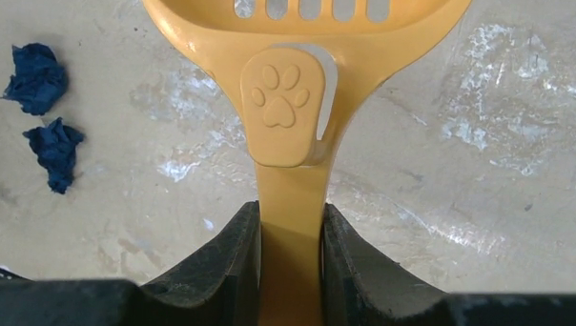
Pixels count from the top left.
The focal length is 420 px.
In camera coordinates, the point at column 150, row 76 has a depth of 29.9 cm.
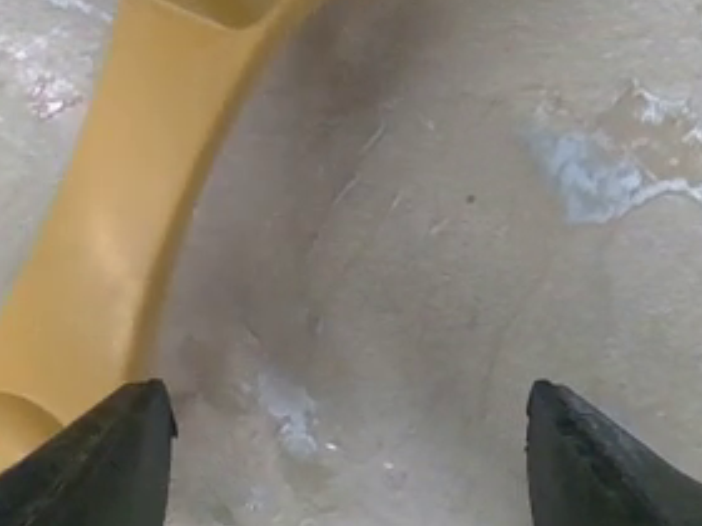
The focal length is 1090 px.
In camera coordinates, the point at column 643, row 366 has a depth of 19.5 cm.
